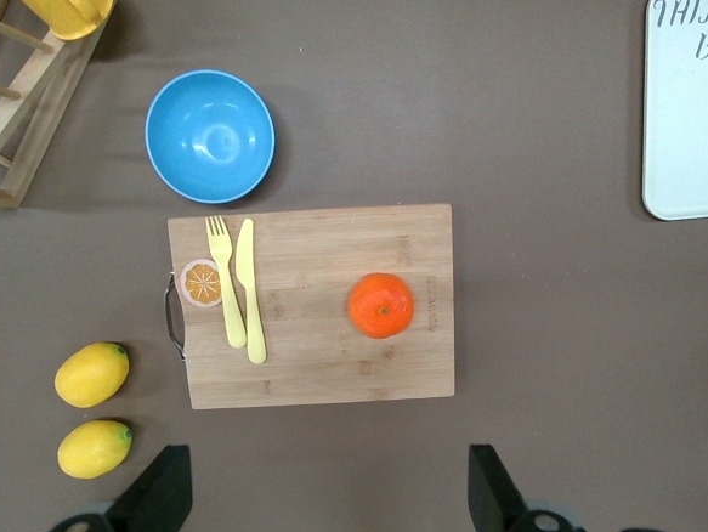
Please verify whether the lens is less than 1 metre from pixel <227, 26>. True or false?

true

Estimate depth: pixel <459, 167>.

0.550 metres.

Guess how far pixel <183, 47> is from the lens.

It's about 0.531 metres away.

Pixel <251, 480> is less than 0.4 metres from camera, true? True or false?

false

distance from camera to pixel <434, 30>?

0.528 metres.

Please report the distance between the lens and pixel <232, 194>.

Roughly 0.510 metres.

